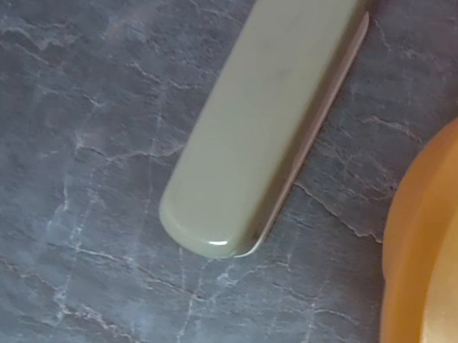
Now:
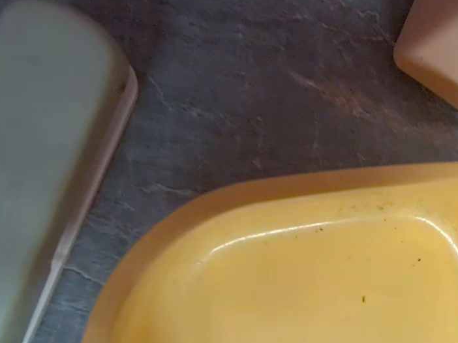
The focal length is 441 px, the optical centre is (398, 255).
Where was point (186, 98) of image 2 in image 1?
[403, 40]
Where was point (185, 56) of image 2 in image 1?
[406, 3]
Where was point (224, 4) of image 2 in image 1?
out of view
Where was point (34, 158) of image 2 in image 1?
[301, 52]
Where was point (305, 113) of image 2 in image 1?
out of view
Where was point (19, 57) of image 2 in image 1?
out of view
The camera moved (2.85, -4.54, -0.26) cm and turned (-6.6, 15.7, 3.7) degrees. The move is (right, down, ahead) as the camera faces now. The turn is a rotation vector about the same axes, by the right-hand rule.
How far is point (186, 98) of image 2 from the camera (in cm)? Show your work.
Same point in image 1: (403, 40)
Lens distortion: small, but non-square pixels can throw off triangulation
Estimated depth ≈ 16.5 cm
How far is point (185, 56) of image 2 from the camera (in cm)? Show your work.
Same point in image 1: (406, 3)
Lens distortion: small, but non-square pixels can throw off triangulation
Estimated depth ≈ 16.3 cm
